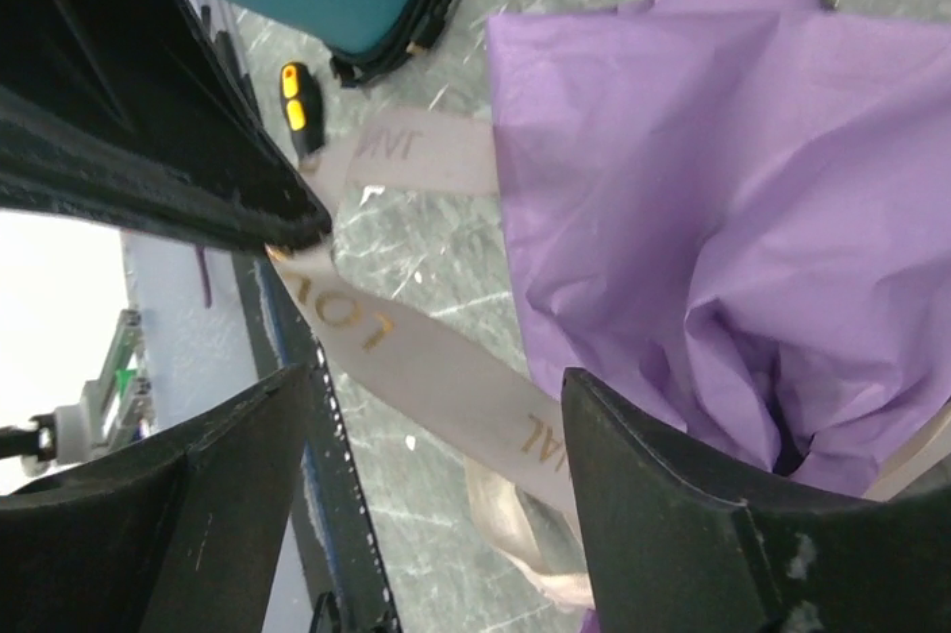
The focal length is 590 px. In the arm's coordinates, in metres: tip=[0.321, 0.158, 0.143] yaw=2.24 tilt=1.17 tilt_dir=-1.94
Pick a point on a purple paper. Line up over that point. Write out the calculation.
Purple paper: at (757, 147)
Going straight down, the gripper lands at: (696, 363)
Error right in the image ≈ 0.042 m
Error up in the image ≈ 0.070 m
Image right, in the arm's axes = (cos(yaw), sin(yaw)) = (cos(2.24), sin(2.24)) = (-0.620, 0.784)
Image up, in the arm's axes = (-sin(yaw), cos(yaw)) = (-0.784, -0.620)
Move = error right · image right + error up · image up = 0.042 · (-0.620, 0.784) + 0.070 · (-0.784, -0.620) = (-0.081, -0.010) m
Goal = tip + move = (0.321, 0.158) + (-0.081, -0.010) = (0.240, 0.148) m
Length of the move = √((-0.081)² + (-0.010)²) = 0.082 m
Already lined up (within 0.02 m)? 0.082 ≥ 0.02, so no
